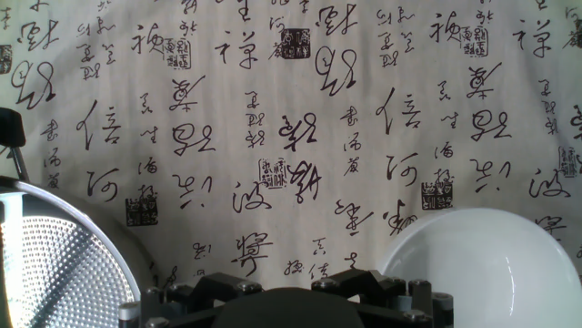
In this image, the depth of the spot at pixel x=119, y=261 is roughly 12.8 in.
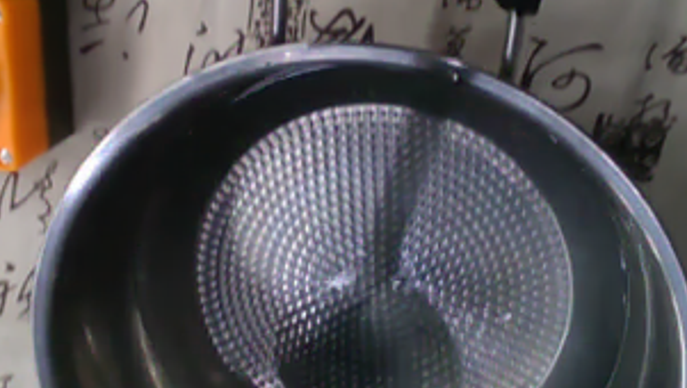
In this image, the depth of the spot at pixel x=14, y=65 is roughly 18.0 in.
